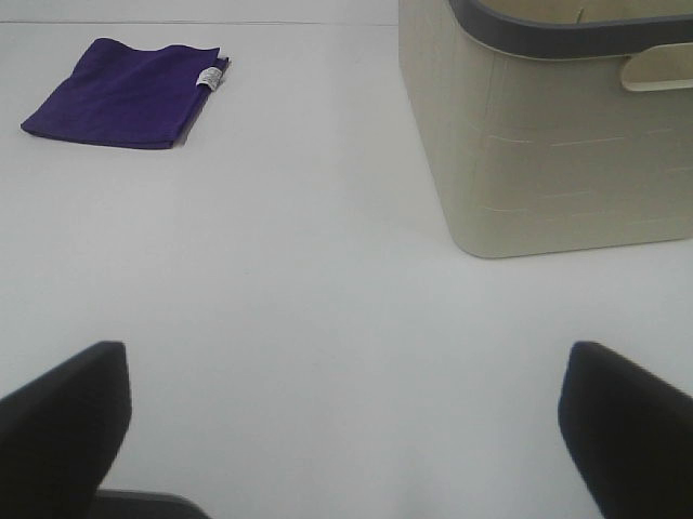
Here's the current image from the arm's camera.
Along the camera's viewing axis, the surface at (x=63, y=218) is 48.5 centimeters out.
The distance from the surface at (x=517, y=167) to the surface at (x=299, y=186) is 21.9 centimeters.
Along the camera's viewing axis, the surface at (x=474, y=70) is 31.8 centimeters out.
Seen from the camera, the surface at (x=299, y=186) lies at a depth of 50.9 centimeters.
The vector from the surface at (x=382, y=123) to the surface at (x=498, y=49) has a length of 28.2 centimeters.
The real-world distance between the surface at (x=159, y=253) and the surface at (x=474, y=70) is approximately 29.3 centimeters.
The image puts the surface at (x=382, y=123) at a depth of 56.8 centimeters.
